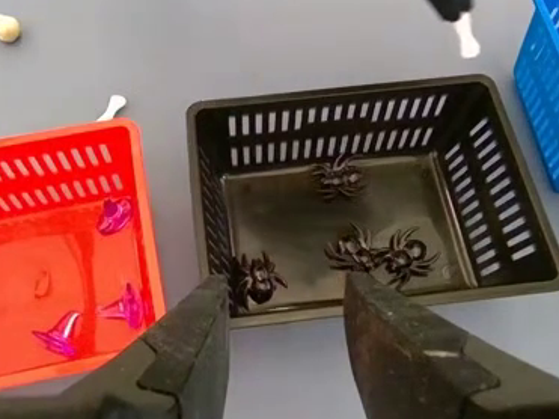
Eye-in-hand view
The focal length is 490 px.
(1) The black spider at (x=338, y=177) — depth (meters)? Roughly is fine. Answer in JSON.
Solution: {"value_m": 0.28}
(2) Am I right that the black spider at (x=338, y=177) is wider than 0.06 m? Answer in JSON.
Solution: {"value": false}
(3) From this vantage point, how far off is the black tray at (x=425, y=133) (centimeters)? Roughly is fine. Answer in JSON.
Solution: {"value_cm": 27}
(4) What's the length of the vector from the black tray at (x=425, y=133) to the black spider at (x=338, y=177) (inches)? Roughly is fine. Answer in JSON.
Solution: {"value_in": 2}
